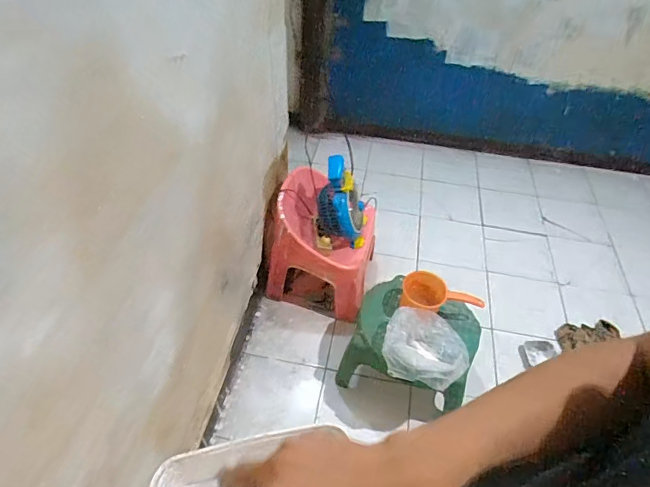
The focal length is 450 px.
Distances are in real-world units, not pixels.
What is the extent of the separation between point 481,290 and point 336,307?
0.658m

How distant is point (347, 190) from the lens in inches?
56.10

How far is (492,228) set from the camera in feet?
6.339

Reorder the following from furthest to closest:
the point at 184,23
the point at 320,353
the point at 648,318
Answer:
the point at 648,318, the point at 320,353, the point at 184,23

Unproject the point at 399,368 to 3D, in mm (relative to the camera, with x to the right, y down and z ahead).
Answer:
(196, 329, 1169)

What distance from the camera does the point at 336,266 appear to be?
145.3 centimetres

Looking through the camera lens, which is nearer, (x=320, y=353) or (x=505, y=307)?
(x=320, y=353)

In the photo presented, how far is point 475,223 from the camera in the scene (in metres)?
1.945

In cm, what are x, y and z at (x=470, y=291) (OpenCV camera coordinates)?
(60.2, 19.9, 183.7)

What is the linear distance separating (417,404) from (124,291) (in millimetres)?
955

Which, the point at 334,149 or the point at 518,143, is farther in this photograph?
the point at 518,143

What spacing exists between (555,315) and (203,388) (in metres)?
1.414

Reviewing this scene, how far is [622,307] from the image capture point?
1.780 metres

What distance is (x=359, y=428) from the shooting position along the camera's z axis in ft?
4.382

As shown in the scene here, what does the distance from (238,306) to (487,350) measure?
0.861 metres

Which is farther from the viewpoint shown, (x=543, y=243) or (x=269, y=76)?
(x=543, y=243)

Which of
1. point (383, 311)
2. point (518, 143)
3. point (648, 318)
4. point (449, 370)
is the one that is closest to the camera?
point (449, 370)

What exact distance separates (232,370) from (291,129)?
1.144 metres

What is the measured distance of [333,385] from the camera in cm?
145.8

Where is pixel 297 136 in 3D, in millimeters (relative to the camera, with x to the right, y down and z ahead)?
(-132, -505, 2109)

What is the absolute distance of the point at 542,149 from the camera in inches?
94.99

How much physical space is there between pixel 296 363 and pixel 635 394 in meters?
1.250

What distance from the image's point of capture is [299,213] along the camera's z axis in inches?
60.10
